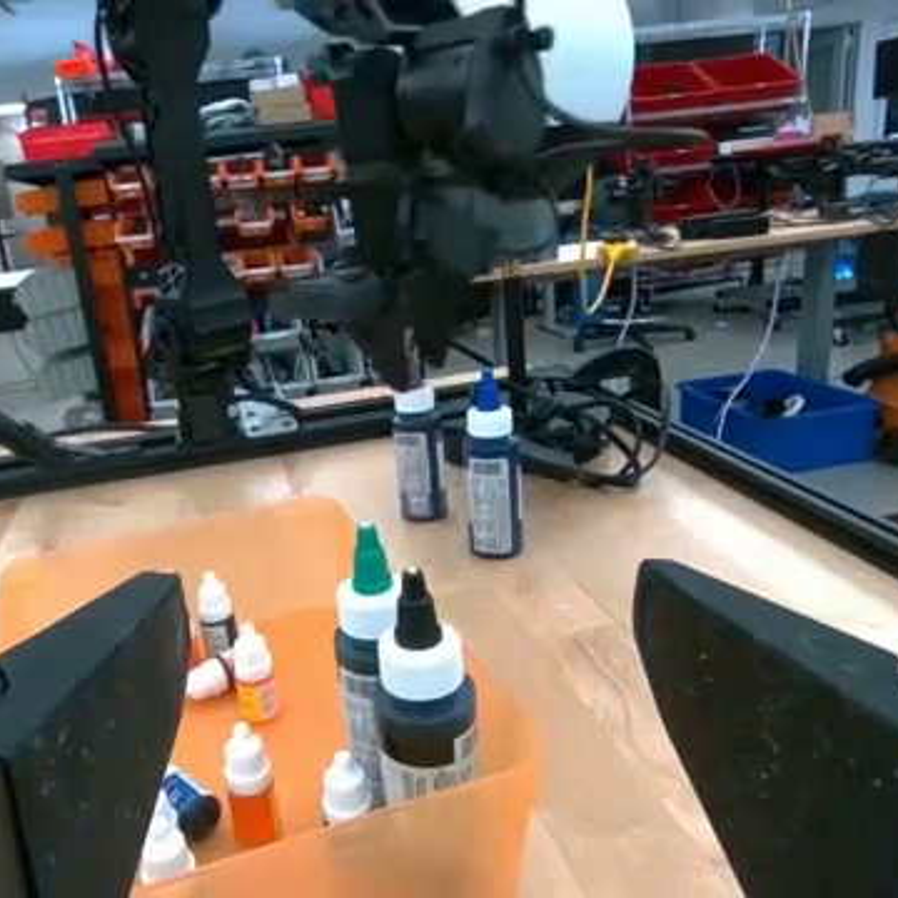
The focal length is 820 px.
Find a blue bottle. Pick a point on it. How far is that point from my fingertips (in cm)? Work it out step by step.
Where the fingertips would meet: pixel (415, 591), depth ≈ 10.9 cm
Blue bottle: pixel (492, 440), depth ≈ 48.9 cm
Ahead = object depth - fingertip depth = 48.9 - 10.9 = 38.0 cm
Right of the fingertips ≈ 8.3 cm
Down from the fingertips ≈ -2.6 cm
Distance = sqrt(ahead^2 + right^2 + down^2) = sqrt(38.0^2 + 8.3^2 + (-2.6)^2) = 39.0 cm
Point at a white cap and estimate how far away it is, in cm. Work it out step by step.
Location: (248, 772)
Edge pixels: (248, 724), (248, 794)
Apparent span = 794 - 724 = 70 px
Actual span ≈ 2.4 cm
Distance = focal length * actual span / apparent span = 820 * 2.4 / 70 = 28.1 cm
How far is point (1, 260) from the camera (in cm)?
460.6
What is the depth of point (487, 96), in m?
0.440
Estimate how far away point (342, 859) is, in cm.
21.7
